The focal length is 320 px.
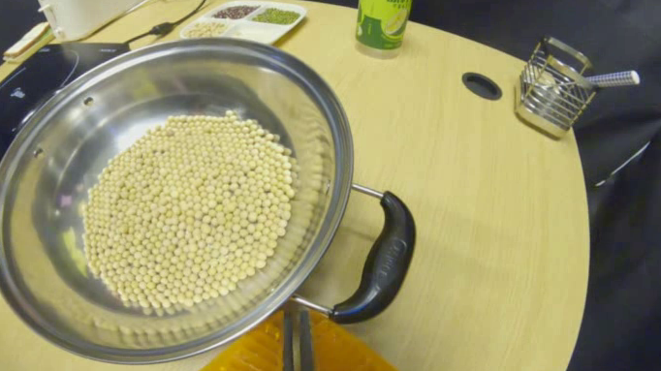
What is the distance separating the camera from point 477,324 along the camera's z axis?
0.623 ft

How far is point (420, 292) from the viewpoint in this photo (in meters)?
0.20

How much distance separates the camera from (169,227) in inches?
7.63

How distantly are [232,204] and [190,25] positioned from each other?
0.38 m

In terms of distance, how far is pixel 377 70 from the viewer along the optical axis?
1.169 ft

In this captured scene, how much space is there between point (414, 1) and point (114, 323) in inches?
27.17

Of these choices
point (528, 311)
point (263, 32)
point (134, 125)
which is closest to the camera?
point (528, 311)

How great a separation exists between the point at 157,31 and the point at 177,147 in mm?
323

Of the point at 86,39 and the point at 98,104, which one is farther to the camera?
the point at 86,39

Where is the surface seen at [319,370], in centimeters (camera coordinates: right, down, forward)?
(-0.2, 7.4, 9.3)

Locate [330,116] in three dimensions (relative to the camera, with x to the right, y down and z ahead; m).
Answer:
(0.001, -0.044, 0.171)

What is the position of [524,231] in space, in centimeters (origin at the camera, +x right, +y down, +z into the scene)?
(17.6, 4.4, 23.7)

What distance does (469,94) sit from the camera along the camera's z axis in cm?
34.4

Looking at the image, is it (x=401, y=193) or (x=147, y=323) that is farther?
(x=401, y=193)

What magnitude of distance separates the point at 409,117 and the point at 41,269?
1.173ft

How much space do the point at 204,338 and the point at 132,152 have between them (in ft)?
0.63

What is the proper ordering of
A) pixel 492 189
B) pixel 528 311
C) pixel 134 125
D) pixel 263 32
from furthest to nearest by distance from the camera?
1. pixel 263 32
2. pixel 492 189
3. pixel 134 125
4. pixel 528 311

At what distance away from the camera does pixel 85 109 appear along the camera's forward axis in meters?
0.20

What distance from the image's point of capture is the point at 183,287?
0.17 meters

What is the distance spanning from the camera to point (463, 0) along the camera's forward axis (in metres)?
0.46

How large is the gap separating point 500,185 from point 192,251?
27.0cm

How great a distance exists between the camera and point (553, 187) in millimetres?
269

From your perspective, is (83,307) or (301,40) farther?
(301,40)
